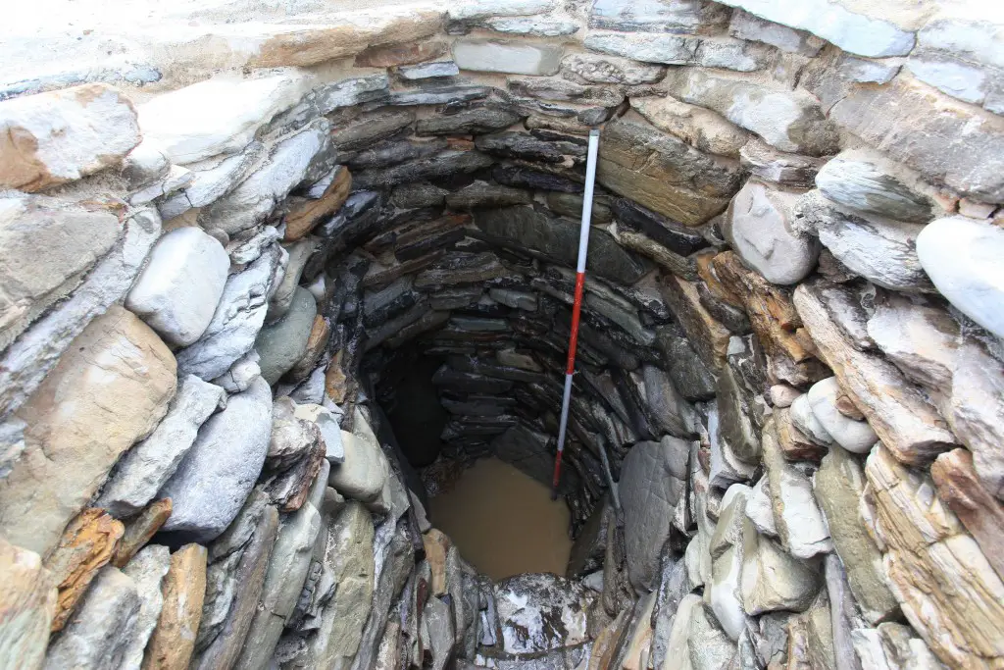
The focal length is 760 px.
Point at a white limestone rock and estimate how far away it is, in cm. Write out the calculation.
Position in the image: (217, 114)
Edge pixels: (144, 135), (309, 85)
Span in pixels = √((309 - 144)² + (135 - 85)²) = 172 px
Actual span ≈ 44.6 cm
Depth = focal length · actual span / span in pixels = 760 · 44.6 / 172 = 197.1 cm
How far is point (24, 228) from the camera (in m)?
1.40
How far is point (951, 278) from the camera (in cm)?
146.0
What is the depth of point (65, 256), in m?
1.46
